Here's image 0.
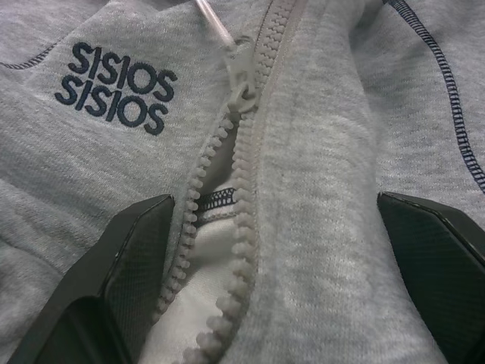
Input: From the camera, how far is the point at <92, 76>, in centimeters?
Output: 11.2
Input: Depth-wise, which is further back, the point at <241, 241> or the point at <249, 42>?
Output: point at <249, 42>
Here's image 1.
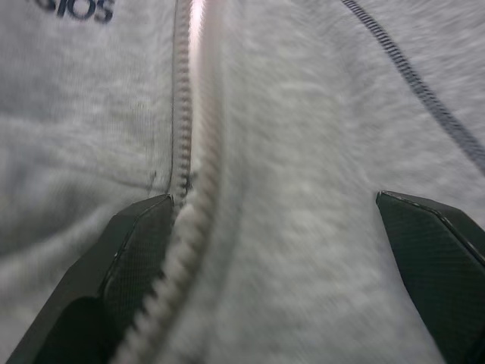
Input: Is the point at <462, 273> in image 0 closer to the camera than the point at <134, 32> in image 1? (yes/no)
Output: yes
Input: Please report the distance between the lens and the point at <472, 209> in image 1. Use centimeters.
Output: 9.1
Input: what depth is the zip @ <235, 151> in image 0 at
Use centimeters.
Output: 9.3
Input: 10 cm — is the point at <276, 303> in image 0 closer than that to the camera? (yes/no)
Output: yes
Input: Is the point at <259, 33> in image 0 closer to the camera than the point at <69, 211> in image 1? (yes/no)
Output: no
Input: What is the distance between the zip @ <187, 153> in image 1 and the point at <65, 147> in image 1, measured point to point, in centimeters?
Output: 3.8
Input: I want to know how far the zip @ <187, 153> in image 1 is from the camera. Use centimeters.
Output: 9.6
